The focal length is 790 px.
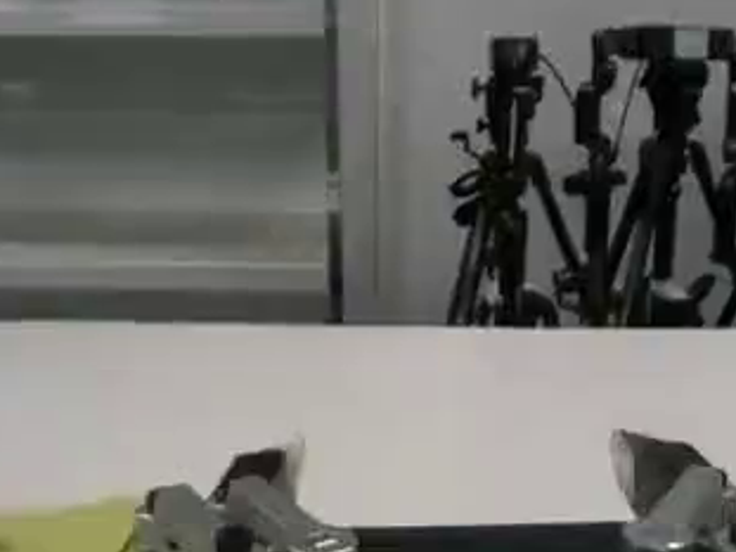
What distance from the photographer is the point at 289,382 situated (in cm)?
59.1

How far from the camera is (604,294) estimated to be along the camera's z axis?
1.25 m

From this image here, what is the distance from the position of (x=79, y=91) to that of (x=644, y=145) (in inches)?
41.12

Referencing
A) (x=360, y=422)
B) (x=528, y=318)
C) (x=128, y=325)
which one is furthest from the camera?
(x=528, y=318)

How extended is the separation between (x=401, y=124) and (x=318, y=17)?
22.34 inches

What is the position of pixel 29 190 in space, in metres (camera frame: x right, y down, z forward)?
(-0.651, -0.164, 1.594)

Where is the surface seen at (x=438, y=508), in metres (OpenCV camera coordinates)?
(0.038, 0.123, 0.412)

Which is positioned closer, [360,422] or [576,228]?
[360,422]

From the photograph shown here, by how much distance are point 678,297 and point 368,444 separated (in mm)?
966

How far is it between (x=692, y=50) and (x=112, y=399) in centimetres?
103.4

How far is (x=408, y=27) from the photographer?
1636 millimetres

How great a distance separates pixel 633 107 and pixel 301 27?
0.78 meters

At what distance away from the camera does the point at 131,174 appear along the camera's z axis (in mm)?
1566

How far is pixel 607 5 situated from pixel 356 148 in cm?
60.7

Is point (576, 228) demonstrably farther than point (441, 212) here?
No

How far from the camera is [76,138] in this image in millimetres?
1562

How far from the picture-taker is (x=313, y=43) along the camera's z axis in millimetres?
1471

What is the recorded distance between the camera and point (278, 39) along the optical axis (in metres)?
1.48

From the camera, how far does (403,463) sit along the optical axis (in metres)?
0.46

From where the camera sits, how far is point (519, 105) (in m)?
1.11

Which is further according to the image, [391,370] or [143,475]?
[391,370]

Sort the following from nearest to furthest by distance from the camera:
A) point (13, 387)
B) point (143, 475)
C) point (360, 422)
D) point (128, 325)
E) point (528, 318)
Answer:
point (143, 475)
point (360, 422)
point (13, 387)
point (128, 325)
point (528, 318)

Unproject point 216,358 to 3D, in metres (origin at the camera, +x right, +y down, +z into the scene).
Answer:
(-0.119, 0.066, 0.642)
